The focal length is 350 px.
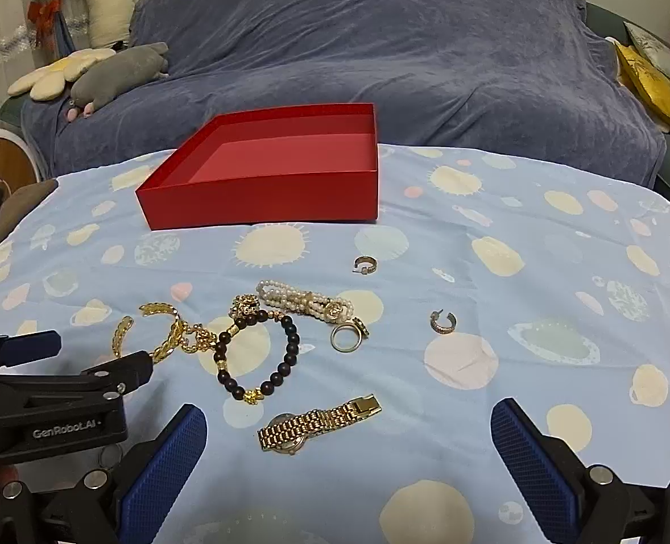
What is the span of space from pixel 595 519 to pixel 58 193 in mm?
709

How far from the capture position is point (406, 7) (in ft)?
3.24

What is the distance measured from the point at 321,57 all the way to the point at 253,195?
98.4 centimetres

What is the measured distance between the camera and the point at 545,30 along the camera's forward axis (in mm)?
950

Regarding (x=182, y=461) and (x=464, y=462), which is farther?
(x=464, y=462)

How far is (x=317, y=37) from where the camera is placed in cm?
104.2

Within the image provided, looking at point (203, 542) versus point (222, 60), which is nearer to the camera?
point (203, 542)

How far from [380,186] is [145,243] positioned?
0.25m

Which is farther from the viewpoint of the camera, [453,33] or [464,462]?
[453,33]

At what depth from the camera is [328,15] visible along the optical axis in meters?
1.02

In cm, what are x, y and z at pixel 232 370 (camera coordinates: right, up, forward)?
(-6.5, -6.1, 20.9)

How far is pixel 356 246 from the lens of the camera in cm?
29.6

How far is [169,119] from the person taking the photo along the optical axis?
34.54 inches

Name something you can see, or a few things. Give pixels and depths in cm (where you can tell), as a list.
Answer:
- blue-grey cover [391, 57]: 99.8 cm
- empty red box [266, 171]
- dark bead bracelet [260, 356]
- gold watch [317, 424]: 17.7 cm
- light blue planet-print cloth [545, 330]: 21.8 cm
- pearl bracelet [303, 299]

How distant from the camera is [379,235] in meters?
0.31

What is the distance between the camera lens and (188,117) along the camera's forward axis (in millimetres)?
874

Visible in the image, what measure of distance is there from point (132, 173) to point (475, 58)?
1087 mm

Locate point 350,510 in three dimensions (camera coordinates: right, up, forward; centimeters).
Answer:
(0.7, -11.6, 14.2)
